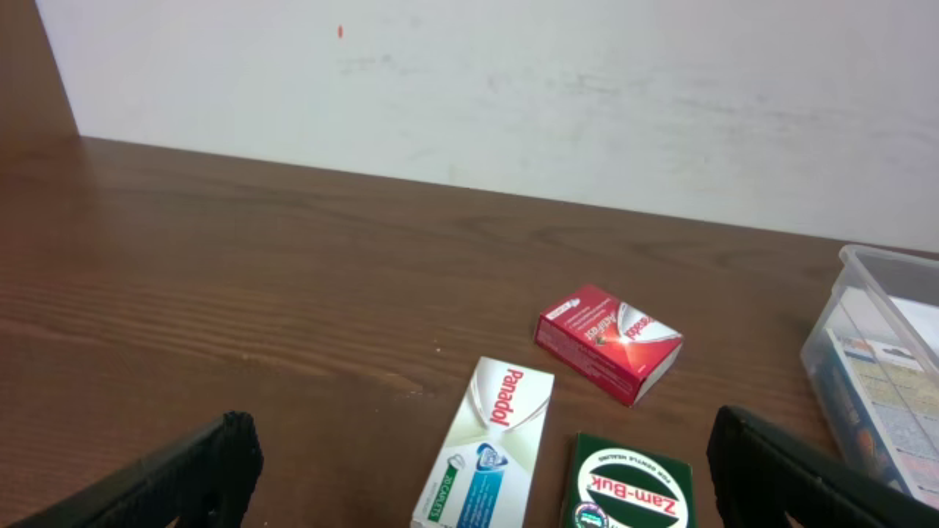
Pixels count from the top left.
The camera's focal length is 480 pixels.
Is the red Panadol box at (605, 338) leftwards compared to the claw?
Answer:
No
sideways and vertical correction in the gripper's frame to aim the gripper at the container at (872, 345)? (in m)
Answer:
0.256m right and 0.107m down
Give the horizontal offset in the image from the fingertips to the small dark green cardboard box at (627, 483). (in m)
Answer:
0.082m right
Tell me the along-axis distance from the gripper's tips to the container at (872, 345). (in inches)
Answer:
7.0in
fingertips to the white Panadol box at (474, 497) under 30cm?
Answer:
Yes
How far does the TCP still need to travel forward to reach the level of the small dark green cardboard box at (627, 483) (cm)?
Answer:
10.3cm
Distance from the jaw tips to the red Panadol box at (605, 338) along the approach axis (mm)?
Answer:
213mm
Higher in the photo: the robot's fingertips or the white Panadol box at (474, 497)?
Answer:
The robot's fingertips
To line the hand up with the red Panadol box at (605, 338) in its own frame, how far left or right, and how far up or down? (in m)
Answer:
0.095m right and 0.125m down
